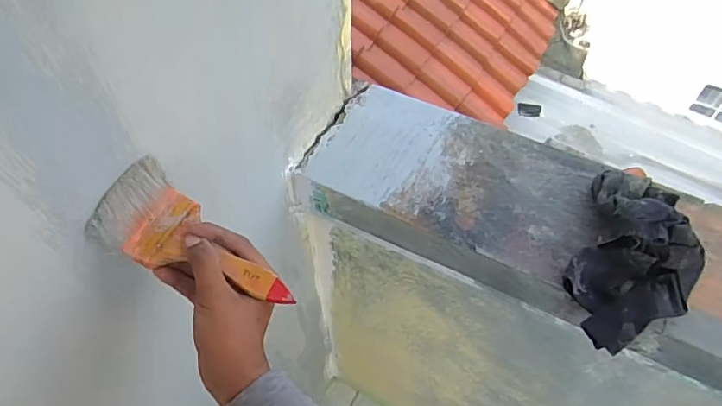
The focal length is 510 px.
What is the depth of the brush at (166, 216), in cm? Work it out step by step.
Edge pixels: (140, 157), (294, 303)
Physical span across the view: about 17.5 cm
Span in the image = sqrt((294 - 140)^2 + (303 - 157)^2) = 212 px
Depth = focal length * physical span / span in the image = 510 * 17.5 / 212 = 42.1 cm
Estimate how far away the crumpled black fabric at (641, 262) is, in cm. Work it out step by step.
Edge pixels: (650, 181), (596, 349)
Physical span across the view: about 20.3 cm
Span in the image = sqrt((650 - 596)^2 + (349 - 181)^2) = 176 px
Depth = focal length * physical span / span in the image = 510 * 20.3 / 176 = 58.8 cm
